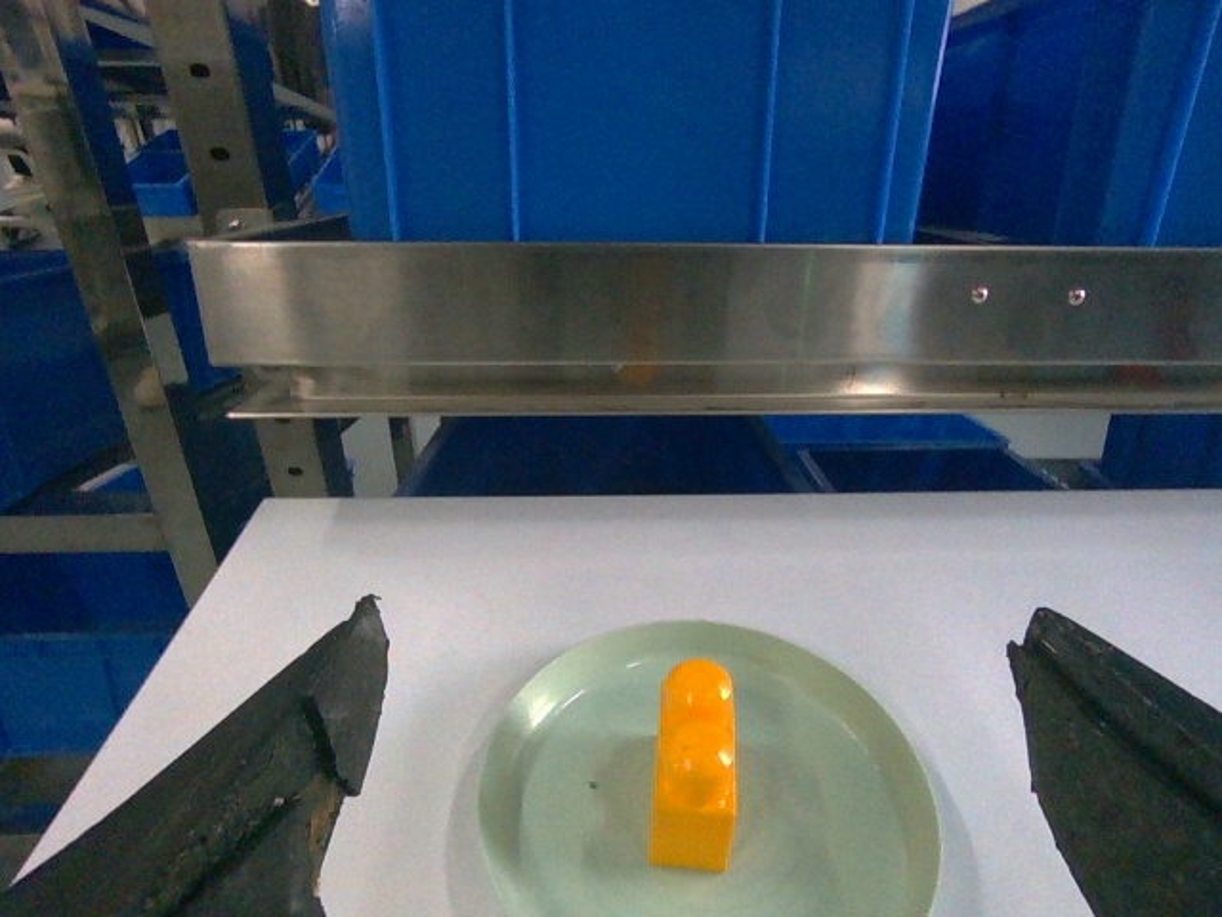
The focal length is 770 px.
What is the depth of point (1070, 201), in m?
0.454
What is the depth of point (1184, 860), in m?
0.075
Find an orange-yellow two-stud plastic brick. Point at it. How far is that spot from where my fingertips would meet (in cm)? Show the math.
Where the fingertips would meet: at (691, 650), depth ~ 10.0 cm
Orange-yellow two-stud plastic brick: at (697, 767), depth ~ 27.7 cm
Forward = object depth - fingertip depth = 27.7 - 10.0 = 17.7 cm
Right of the fingertips ~ 1.8 cm
Down from the fingertips ~ 8.2 cm
Distance = sqrt(forward**2 + right**2 + down**2) = sqrt(17.7**2 + 1.8**2 + 8.2**2) = 19.6 cm
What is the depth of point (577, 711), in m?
0.354
